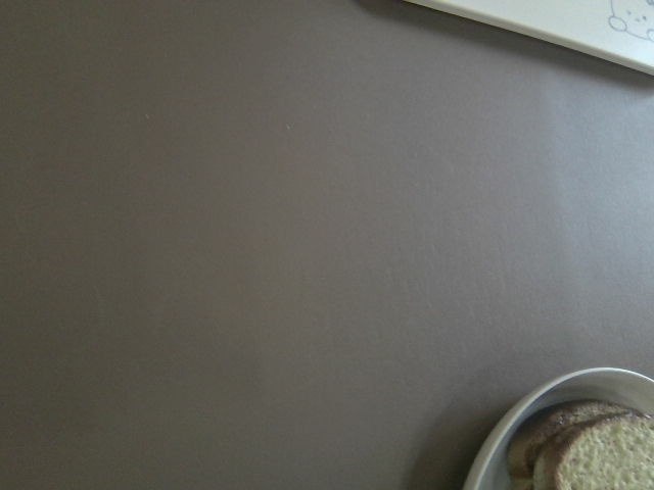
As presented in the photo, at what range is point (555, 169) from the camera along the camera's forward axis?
0.293m

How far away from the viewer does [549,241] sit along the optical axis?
0.919ft

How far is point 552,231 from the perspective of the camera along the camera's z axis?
0.926 feet

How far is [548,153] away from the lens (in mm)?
294

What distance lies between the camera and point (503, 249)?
0.266 meters

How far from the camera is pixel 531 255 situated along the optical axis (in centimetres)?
27.3
